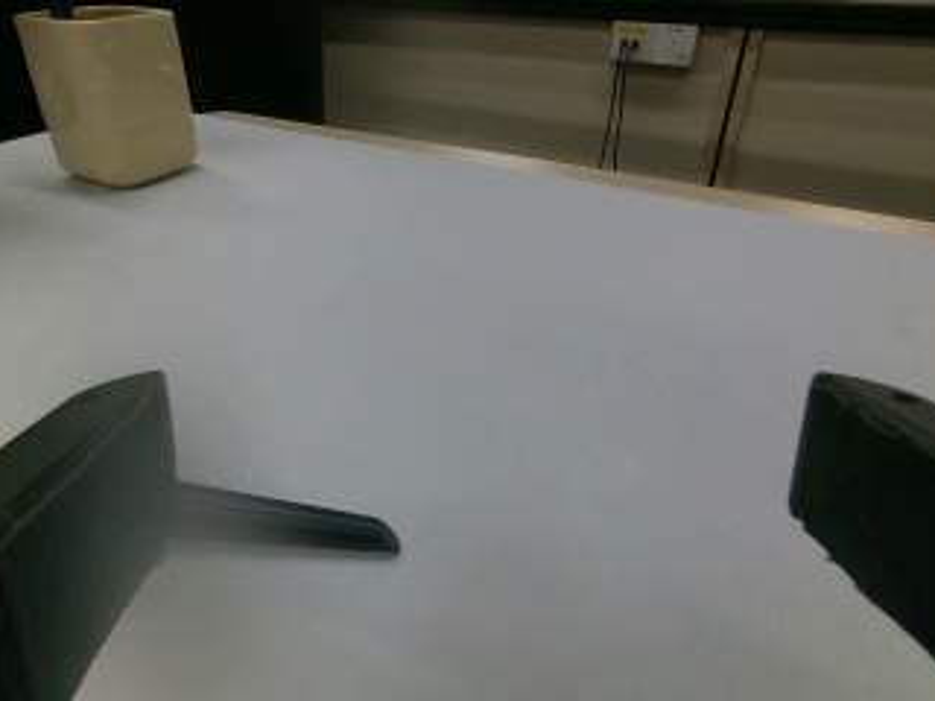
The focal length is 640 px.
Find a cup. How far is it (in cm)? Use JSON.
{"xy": [106, 65], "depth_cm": 40.3}
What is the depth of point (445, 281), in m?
0.325
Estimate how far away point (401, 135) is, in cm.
175.5
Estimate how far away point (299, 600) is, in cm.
16.9
